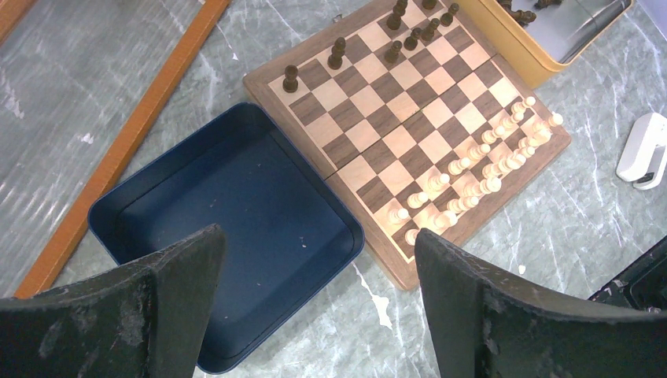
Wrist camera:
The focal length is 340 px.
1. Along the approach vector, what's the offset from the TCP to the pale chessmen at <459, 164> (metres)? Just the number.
0.181
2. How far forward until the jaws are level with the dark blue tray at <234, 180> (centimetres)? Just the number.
15.7
